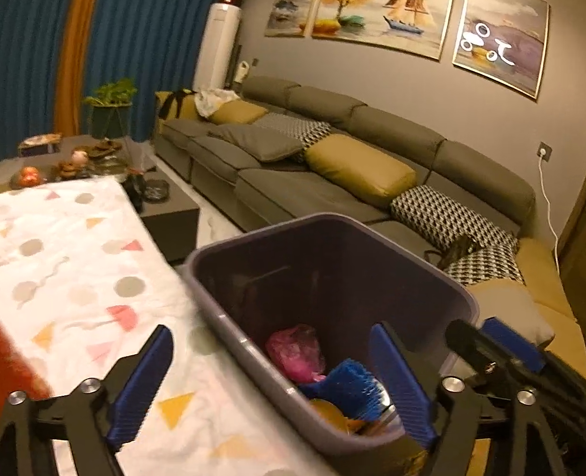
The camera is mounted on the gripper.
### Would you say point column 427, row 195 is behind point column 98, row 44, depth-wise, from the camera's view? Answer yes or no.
No

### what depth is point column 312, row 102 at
Approximately 2.02 m

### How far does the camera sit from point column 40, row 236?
Approximately 0.26 m

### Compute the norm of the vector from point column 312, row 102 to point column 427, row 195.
Approximately 1.18 m

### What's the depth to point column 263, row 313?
Approximately 0.36 m

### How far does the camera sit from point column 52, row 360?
Approximately 0.15 m

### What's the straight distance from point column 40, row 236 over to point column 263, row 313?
Approximately 0.31 m

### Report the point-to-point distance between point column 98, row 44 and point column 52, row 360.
Approximately 3.16 m

